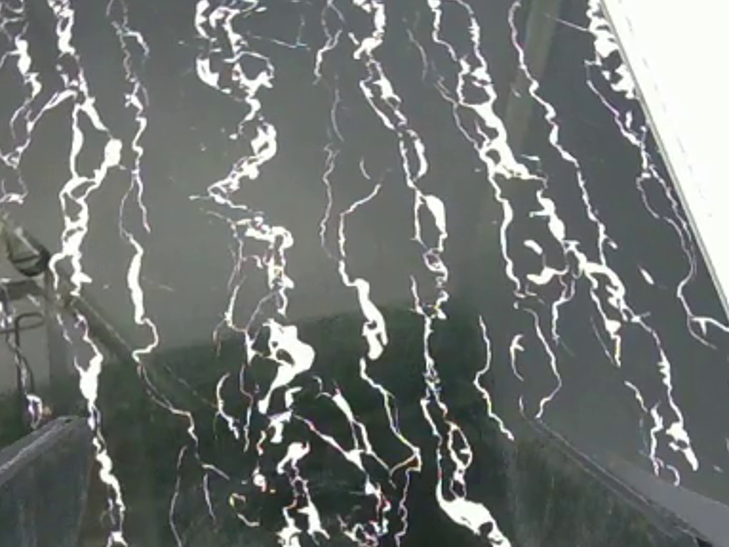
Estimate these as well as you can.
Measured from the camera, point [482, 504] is 414 millimeters away.
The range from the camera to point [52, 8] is 569 millimeters.
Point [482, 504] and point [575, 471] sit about 316 millimeters from each other.
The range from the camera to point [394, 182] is 499 millimeters.
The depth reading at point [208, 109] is 527 millimeters.
